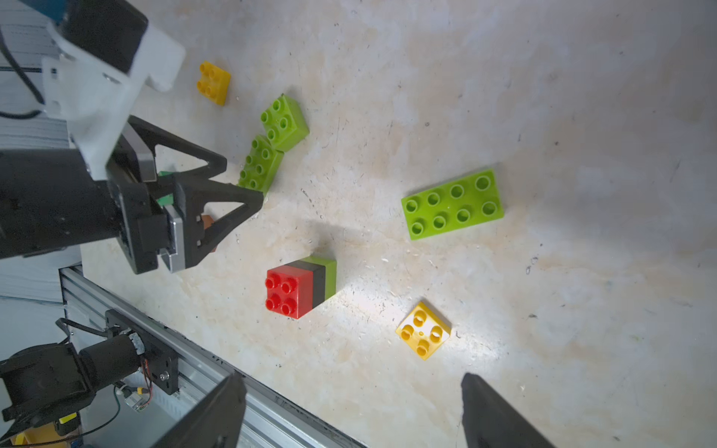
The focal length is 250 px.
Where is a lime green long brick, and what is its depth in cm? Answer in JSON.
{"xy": [265, 159], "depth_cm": 24.2}
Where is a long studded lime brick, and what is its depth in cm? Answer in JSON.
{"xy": [461, 204], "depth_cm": 17.5}
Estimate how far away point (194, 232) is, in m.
0.178
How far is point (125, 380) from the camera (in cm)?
45.4
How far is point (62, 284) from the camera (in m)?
0.531
